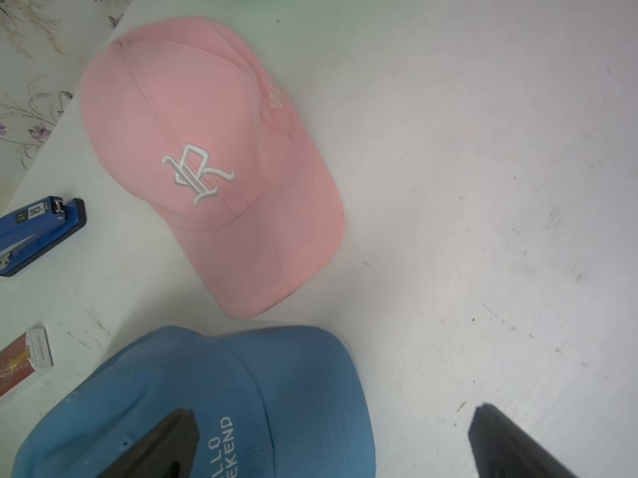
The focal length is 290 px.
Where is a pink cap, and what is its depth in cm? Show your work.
Location: (197, 133)
Edge pixels: (122, 36), (309, 278)
Size in the image = √((309 − 122)² + (278 − 36)²) = 306 px
True size ≈ 23.2 cm
Distance = focal length × true size / size in the image = 290 × 23.2 / 306 = 22.0 cm
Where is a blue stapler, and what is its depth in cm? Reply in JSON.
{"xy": [7, 243], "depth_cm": 33.9}
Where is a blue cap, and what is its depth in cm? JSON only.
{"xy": [268, 386], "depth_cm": 22.1}
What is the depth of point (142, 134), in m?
0.21
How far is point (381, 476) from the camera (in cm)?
23.0
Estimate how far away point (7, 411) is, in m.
0.35
